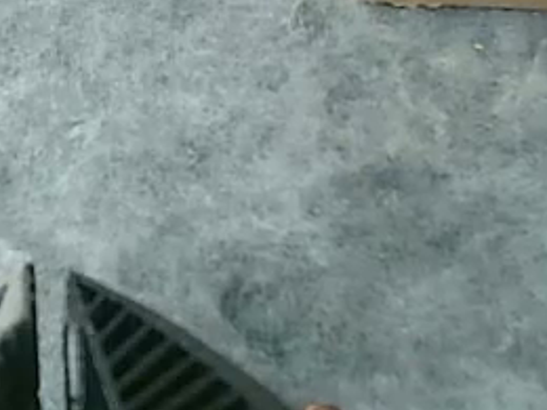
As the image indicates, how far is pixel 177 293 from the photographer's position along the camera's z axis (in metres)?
0.18

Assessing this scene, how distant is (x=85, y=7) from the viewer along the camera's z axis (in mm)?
198

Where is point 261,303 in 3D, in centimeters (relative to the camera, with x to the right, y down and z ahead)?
(-0.2, 1.8, 17.9)

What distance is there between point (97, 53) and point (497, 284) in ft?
0.29

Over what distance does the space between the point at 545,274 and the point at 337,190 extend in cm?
4.1

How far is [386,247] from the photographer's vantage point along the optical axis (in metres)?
0.19

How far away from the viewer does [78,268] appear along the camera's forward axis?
0.17 meters

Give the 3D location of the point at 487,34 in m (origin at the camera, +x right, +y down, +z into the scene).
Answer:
(0.045, -0.036, 0.208)

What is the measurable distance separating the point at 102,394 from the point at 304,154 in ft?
0.30

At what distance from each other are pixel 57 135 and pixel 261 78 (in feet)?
0.14

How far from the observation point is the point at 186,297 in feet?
0.58

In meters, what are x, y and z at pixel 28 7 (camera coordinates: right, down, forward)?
(-0.052, -0.042, 0.196)

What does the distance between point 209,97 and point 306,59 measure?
2.2cm

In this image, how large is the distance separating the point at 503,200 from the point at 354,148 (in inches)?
1.17

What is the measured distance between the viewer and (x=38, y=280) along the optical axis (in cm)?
17.3

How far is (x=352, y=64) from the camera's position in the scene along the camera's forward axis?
20.0cm

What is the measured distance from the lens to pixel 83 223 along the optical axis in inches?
7.02

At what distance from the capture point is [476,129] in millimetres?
198
